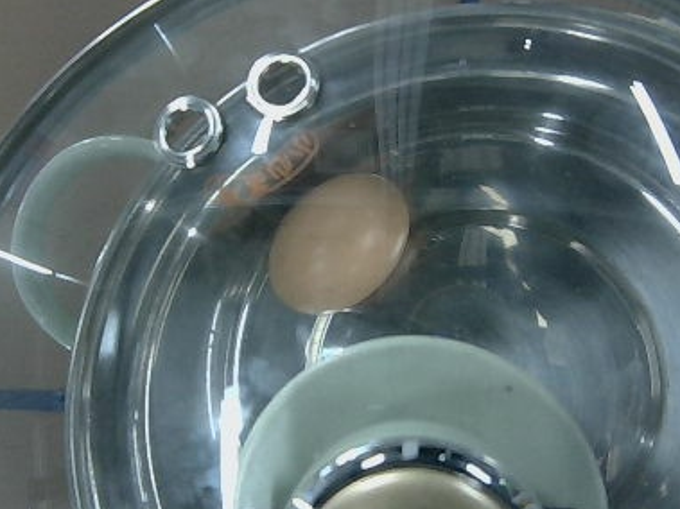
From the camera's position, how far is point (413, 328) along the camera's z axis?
0.914 ft

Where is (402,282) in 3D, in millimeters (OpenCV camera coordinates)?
(21, 9, 274)

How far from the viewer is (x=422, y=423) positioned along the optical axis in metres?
0.146

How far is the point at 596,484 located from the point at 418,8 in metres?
0.115

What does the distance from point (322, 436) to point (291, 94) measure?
0.319 feet

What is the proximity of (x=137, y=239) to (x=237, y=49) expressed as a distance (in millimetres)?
58

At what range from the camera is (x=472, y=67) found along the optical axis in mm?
209

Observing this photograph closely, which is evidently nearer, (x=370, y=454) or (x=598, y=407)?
(x=370, y=454)

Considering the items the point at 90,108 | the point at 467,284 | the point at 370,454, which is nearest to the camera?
the point at 370,454

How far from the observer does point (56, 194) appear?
0.206 m

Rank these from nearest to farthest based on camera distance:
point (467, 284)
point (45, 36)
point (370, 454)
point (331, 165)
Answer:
point (370, 454) → point (331, 165) → point (467, 284) → point (45, 36)

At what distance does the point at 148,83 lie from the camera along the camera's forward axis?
0.204m

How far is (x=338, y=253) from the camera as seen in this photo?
0.268 meters

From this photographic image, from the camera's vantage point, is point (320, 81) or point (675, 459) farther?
point (675, 459)

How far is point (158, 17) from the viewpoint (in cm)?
19.7

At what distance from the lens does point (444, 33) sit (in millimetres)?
202

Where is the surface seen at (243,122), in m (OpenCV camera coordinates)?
(-0.025, -0.035, 0.217)

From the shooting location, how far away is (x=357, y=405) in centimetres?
15.2

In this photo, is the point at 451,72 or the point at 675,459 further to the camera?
the point at 675,459

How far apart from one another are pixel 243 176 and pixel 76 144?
4.8cm

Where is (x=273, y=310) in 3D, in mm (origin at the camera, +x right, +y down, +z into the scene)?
(-22, 18, 271)

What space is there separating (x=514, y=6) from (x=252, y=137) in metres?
0.075

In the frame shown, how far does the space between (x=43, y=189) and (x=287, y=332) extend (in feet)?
0.326
